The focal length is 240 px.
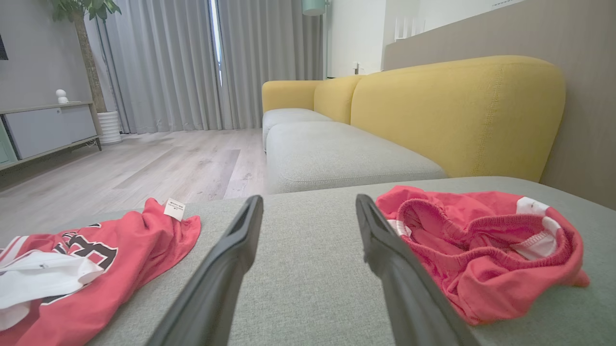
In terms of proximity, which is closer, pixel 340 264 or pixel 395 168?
pixel 340 264

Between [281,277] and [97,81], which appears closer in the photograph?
[281,277]

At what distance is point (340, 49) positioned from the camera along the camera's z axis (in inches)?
107.56

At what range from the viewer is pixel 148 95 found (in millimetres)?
3256

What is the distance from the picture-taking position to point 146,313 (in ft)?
0.71

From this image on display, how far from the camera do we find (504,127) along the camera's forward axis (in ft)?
2.18

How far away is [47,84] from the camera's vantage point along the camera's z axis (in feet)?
6.98

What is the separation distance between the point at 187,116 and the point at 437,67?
11.361 ft

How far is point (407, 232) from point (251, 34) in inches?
147.76

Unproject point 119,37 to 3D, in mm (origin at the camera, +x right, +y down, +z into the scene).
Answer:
(-2467, -1914, 2952)

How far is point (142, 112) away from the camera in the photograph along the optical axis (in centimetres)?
329.5

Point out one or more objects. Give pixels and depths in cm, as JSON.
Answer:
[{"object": "shorts", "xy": [481, 250], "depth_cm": 21.7}, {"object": "jersey", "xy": [120, 259], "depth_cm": 24.5}]

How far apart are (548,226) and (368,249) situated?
0.24 m

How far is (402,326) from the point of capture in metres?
0.06

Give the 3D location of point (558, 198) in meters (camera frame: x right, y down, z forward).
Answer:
(0.509, 0.030, 0.453)

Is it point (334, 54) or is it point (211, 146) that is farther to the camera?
point (334, 54)

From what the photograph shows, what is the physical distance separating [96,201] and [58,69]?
2082mm

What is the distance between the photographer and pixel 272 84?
2747mm
